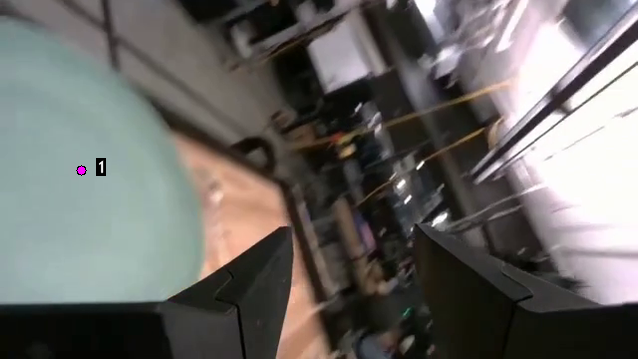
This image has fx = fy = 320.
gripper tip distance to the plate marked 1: 27.3 cm
